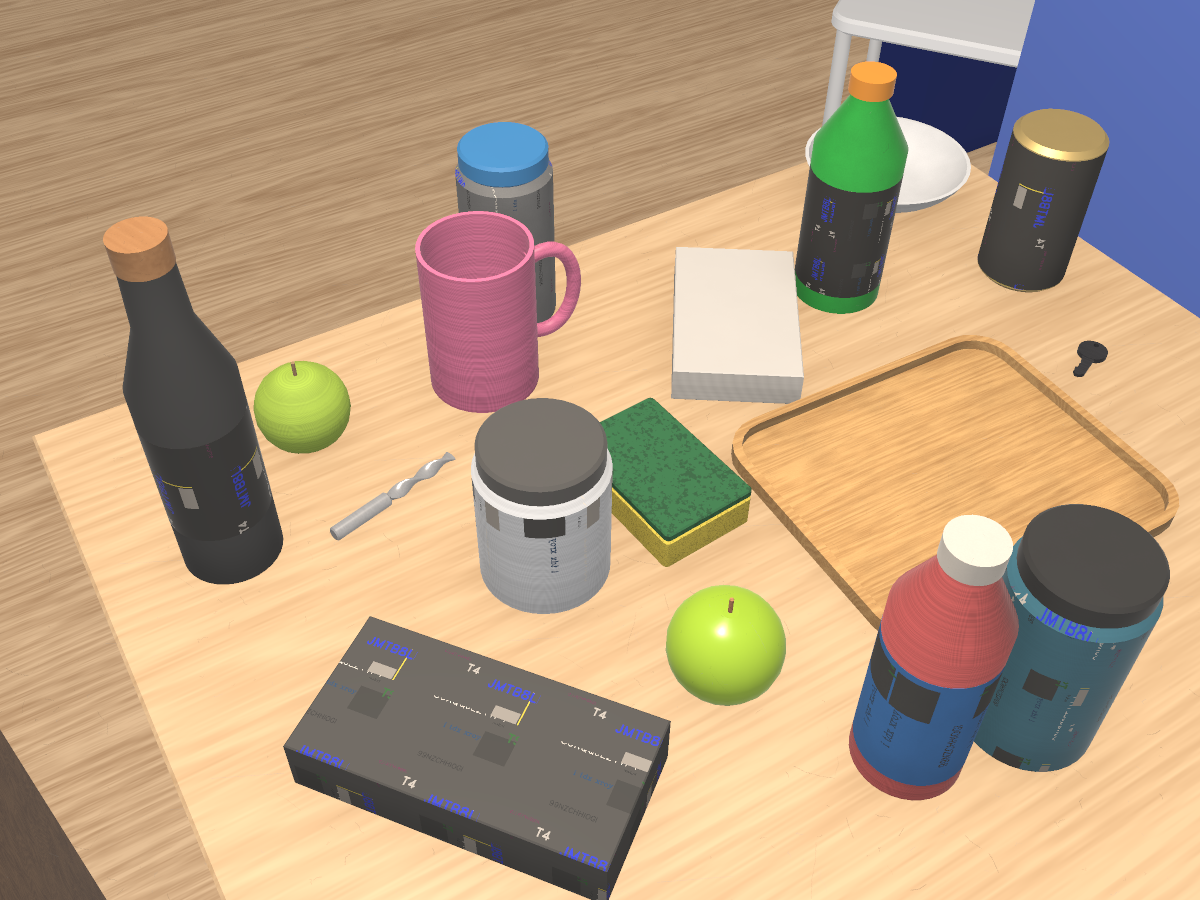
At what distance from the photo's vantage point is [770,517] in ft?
2.547

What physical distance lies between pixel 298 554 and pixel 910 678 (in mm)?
376

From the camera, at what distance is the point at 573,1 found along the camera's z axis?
10.575ft

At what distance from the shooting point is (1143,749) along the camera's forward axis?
0.662 metres

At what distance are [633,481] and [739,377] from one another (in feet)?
0.419

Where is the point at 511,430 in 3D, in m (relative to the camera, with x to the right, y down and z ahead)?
(-0.048, -0.011, 0.674)

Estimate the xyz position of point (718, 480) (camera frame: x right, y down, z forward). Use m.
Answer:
(0.073, 0.019, 0.756)

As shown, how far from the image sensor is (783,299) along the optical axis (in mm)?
888

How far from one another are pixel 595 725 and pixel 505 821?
6.8cm

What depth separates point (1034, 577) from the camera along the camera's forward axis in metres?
0.569

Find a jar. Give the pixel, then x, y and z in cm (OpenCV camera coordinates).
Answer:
[1071, 632], at (21.6, 8.4, 56.6)

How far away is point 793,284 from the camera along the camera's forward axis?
35.44 inches

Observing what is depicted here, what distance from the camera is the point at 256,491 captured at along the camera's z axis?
0.705 m

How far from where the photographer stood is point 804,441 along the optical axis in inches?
32.28

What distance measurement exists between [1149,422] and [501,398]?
441 millimetres

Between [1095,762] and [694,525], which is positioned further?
[694,525]

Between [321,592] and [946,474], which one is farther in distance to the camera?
[946,474]

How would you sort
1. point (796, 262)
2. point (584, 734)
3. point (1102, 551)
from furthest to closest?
point (796, 262)
point (584, 734)
point (1102, 551)
